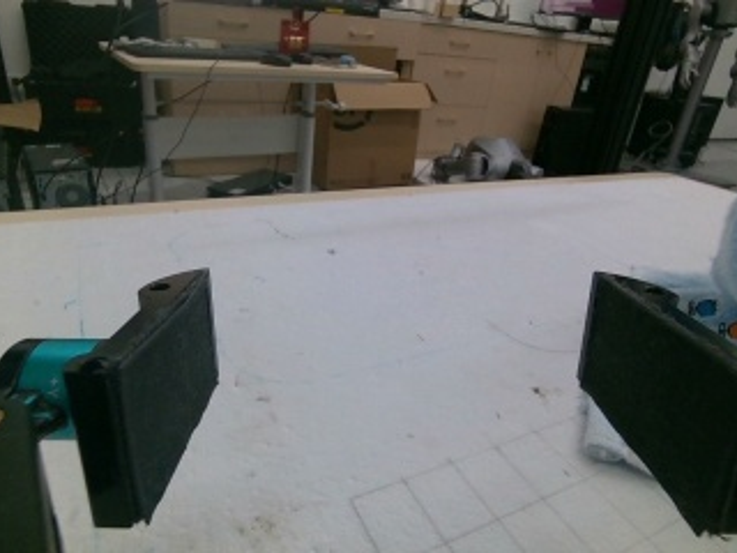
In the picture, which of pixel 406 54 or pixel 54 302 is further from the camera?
pixel 406 54

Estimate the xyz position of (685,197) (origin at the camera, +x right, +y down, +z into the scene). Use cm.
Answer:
(33.4, -8.4, 53.6)

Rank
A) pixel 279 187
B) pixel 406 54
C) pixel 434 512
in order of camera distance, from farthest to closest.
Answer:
pixel 406 54
pixel 279 187
pixel 434 512

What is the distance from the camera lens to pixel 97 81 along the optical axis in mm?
2037

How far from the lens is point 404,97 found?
2.288 metres

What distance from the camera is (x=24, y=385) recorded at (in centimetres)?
6.9

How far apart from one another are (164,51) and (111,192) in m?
0.695

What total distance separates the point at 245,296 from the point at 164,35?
6.724ft

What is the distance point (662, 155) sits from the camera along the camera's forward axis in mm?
3427

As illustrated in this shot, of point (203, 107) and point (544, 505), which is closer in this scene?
point (544, 505)

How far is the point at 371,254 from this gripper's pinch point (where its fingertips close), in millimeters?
208

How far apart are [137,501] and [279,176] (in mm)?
2299

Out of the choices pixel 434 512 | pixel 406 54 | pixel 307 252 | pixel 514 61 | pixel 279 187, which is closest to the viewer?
pixel 434 512

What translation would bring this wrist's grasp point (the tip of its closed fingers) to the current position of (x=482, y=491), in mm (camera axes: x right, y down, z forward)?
(31, 63, 49)

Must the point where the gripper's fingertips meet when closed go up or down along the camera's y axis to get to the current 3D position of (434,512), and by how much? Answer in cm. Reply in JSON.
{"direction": "down", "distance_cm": 6.6}

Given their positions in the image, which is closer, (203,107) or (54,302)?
(54,302)

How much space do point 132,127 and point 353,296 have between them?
2.203m

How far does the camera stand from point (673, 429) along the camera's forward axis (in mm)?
77

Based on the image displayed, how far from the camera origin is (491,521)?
15.3 centimetres

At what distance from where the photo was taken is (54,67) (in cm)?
201.8

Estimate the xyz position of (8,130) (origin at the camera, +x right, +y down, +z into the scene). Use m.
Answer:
(-1.477, -0.599, 1.964)

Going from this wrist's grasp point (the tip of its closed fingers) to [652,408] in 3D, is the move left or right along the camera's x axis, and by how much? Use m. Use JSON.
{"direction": "right", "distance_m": 0.040}

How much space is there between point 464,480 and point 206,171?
2381mm

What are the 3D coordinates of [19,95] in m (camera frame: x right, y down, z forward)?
(-1.565, -0.811, 2.153)

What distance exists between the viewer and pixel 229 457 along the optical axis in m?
0.162

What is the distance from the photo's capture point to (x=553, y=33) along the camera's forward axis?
277.5cm

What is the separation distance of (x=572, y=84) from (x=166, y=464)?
3.410 metres
